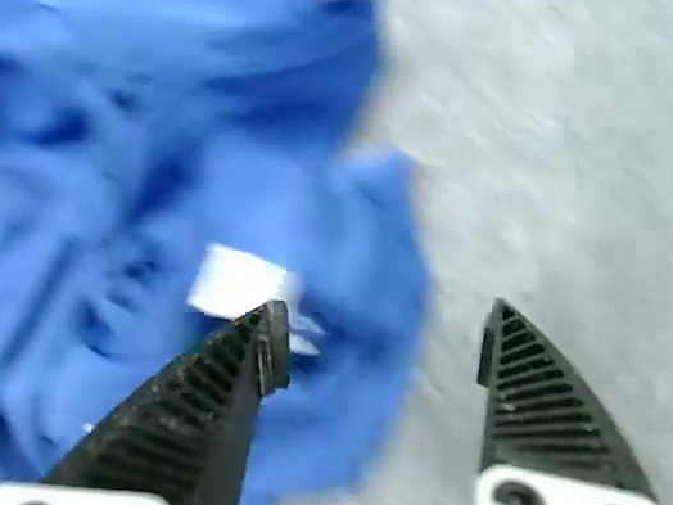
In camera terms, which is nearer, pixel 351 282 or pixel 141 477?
pixel 141 477

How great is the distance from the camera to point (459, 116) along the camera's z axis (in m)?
0.214

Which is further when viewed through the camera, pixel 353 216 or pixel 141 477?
pixel 353 216

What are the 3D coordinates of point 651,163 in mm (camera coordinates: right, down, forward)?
(115, -33, 218)

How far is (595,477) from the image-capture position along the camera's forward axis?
0.282 feet

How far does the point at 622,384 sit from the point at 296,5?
0.179m

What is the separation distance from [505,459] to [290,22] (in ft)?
0.555

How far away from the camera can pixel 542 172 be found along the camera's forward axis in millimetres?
216

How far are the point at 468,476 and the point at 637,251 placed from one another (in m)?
0.101

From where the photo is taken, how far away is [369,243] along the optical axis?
0.207 meters

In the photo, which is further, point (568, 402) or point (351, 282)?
point (351, 282)

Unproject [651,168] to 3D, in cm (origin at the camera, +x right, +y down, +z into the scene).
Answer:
(11.5, -3.1, 21.8)

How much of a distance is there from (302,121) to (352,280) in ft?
0.201

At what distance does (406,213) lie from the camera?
0.213 metres

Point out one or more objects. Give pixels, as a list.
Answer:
- white label (239, 283)
- rumpled blue shirt (136, 140)

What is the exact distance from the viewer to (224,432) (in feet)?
0.299

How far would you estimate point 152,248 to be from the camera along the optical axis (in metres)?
0.196

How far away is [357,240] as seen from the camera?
20.6 centimetres
